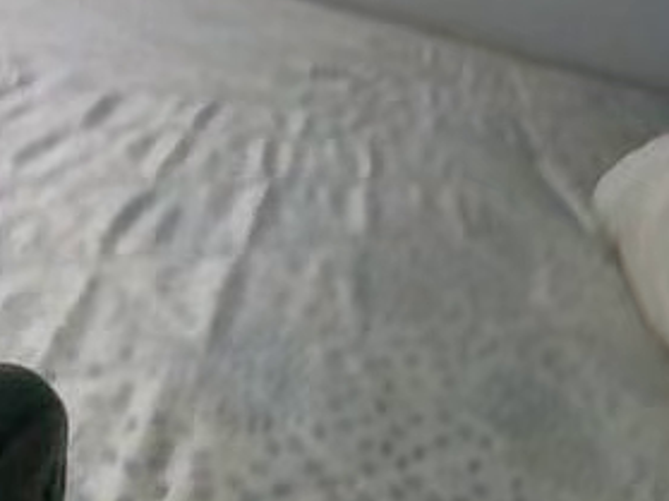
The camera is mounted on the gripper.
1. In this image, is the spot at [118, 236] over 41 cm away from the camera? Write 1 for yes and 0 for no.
1
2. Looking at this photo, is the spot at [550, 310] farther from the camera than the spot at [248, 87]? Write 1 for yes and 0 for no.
0
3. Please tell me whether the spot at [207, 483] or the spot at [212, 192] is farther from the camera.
The spot at [212, 192]
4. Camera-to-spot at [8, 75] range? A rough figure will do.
78 cm
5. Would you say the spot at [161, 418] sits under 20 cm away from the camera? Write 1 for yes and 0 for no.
0
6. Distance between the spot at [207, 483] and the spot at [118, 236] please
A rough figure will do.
23 cm
